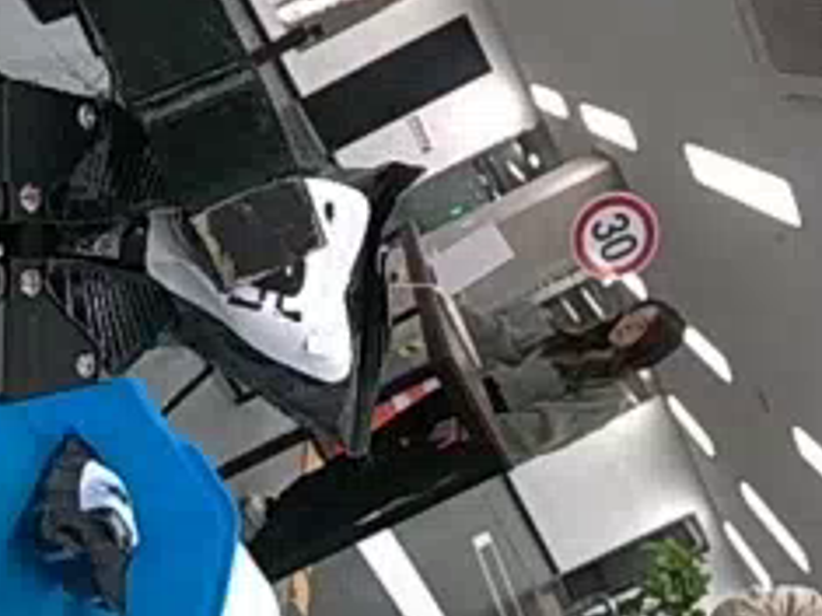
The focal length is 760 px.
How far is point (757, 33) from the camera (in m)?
3.300
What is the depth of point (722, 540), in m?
7.315
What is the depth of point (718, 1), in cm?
351.6
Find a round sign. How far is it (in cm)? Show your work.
Pixel: (617, 236)
Endpoints: (615, 190), (615, 278)
Span in the image = 278 - 190 = 88 px
True span ~ 45.2 cm
Distance from the camera = focal length * true span / span in the image = 760 * 45.2 / 88 = 390.4 cm
